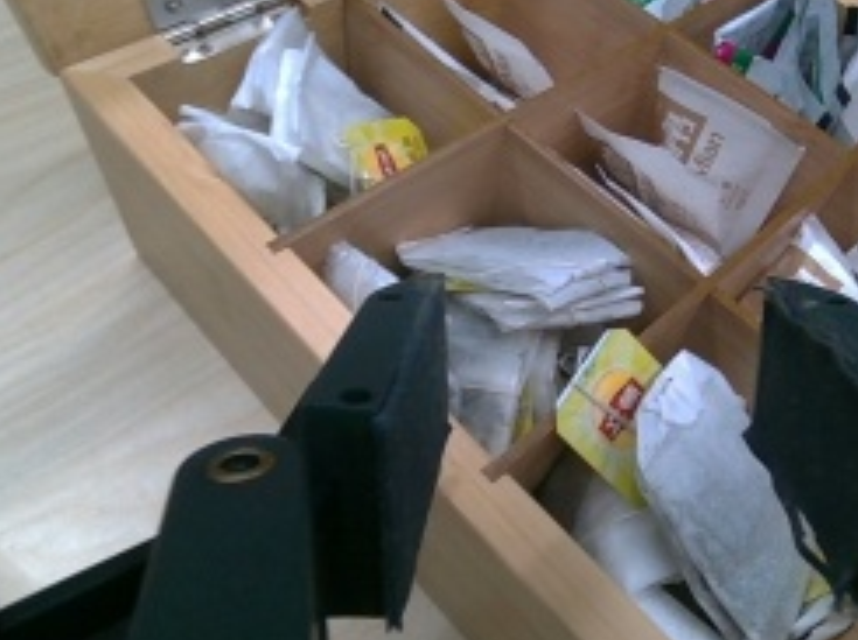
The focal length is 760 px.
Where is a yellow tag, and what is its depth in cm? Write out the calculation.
Location: (604, 403)
Edges: (599, 465), (615, 330)
Apparent span = sqrt((615 - 599)**2 + (465 - 330)**2) = 136 px
Actual span ~ 2.8 cm
Depth = focal length * actual span / apparent span = 760 * 2.8 / 136 = 15.6 cm
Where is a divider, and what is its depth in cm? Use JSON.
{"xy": [534, 449], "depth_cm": 15.0}
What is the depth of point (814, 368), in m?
0.089
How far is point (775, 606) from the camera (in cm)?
15.0
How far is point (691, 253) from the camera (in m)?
0.209
